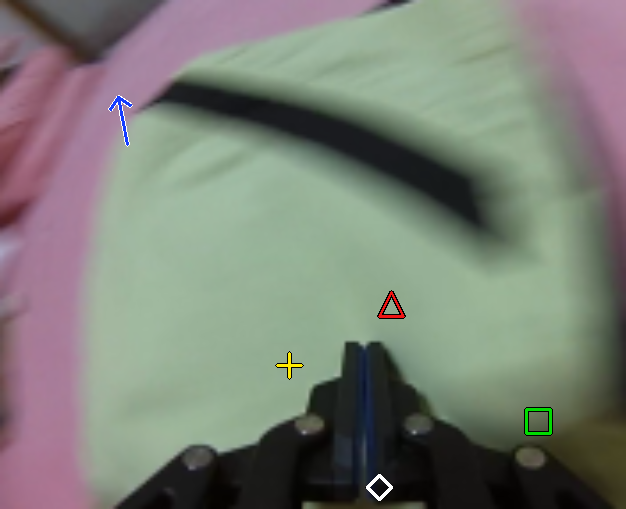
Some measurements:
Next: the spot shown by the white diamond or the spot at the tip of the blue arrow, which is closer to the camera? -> spot shown by the white diamond
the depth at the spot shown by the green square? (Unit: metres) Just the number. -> 0.076
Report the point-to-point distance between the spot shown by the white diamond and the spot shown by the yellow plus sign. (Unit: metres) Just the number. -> 0.065
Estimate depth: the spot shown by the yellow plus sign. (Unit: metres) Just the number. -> 0.118
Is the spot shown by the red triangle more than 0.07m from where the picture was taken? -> Yes.
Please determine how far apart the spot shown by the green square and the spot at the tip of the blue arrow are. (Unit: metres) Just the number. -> 0.881
